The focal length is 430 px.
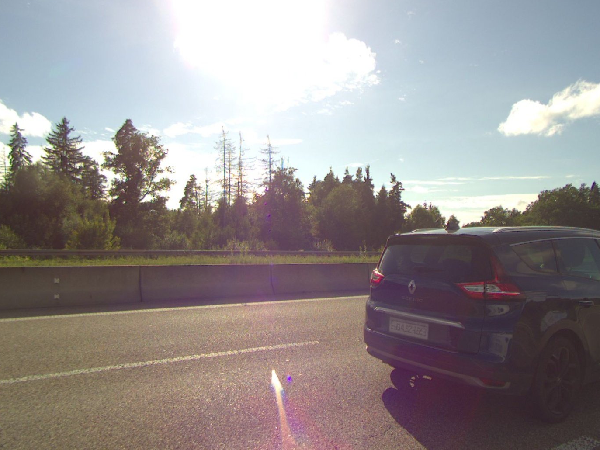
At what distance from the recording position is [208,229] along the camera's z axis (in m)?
64.8

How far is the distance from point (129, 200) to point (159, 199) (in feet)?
14.8

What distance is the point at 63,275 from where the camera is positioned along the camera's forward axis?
8761 millimetres

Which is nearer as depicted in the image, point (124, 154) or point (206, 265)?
point (206, 265)

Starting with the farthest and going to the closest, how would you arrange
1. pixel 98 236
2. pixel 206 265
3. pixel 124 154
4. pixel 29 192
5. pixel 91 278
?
pixel 124 154 → pixel 29 192 → pixel 98 236 → pixel 206 265 → pixel 91 278

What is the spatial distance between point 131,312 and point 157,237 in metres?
64.4

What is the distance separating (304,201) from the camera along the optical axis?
260 feet

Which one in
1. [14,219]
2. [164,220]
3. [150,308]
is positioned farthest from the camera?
[164,220]

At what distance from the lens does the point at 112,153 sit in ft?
212

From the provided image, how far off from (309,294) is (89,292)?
7.91 meters

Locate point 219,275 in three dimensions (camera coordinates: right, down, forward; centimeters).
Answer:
(-206, 122, 1079)

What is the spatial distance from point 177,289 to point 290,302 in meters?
7.97

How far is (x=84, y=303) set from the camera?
28.6 feet

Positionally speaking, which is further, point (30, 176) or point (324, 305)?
point (30, 176)

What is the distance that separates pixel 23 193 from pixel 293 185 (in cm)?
4319

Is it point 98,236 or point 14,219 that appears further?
point 14,219

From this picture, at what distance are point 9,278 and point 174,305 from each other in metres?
3.29

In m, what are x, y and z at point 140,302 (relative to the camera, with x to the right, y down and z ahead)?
(-3.44, 1.60, 8.99)

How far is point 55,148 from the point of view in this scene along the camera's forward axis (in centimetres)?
7659

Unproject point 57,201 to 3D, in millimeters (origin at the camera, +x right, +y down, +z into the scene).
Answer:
(-34751, -3195, 59329)

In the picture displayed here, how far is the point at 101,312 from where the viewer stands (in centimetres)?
776

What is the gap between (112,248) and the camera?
85.1 feet

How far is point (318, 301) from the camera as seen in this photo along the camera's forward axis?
2583 millimetres
